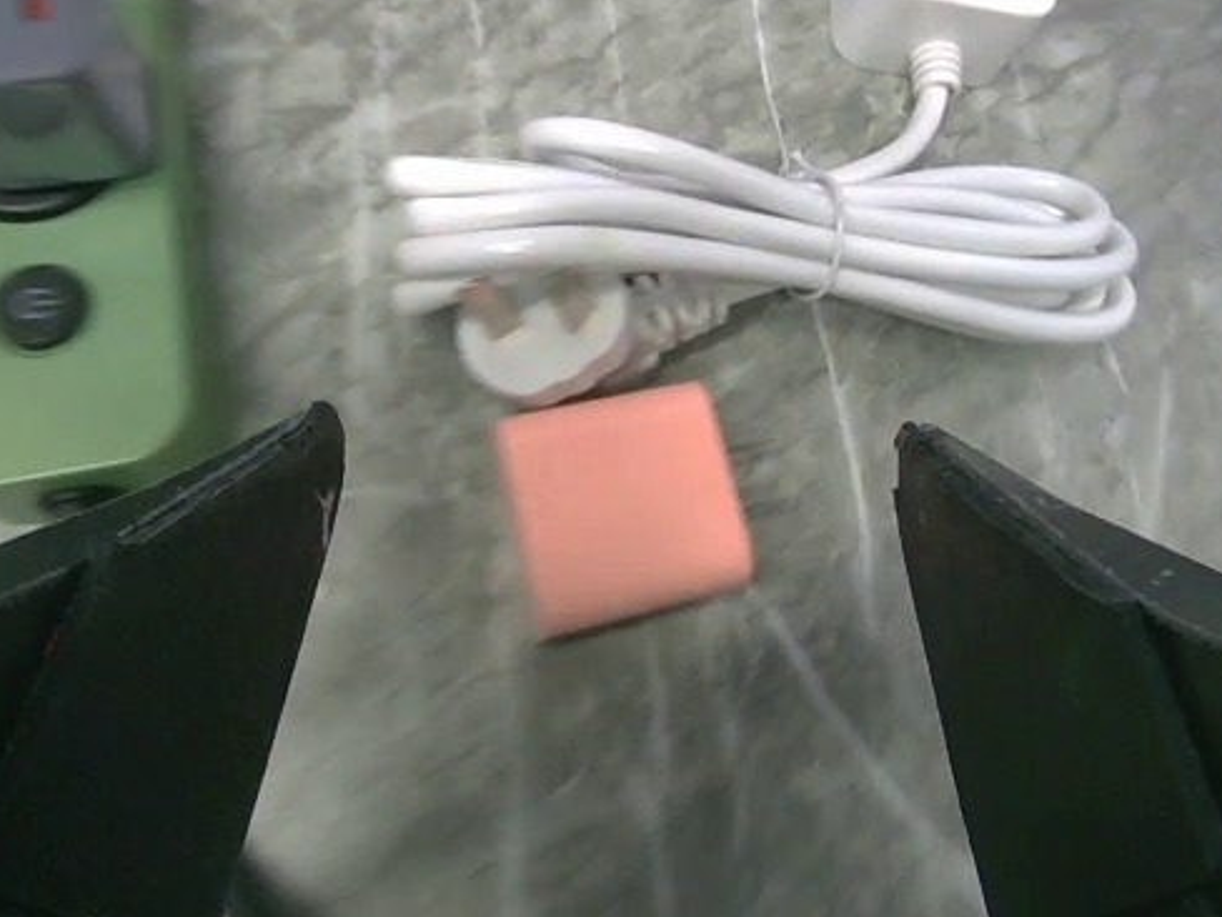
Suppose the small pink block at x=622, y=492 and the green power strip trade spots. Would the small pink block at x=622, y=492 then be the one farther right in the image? No.
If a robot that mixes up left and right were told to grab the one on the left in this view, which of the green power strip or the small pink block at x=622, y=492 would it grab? The small pink block.
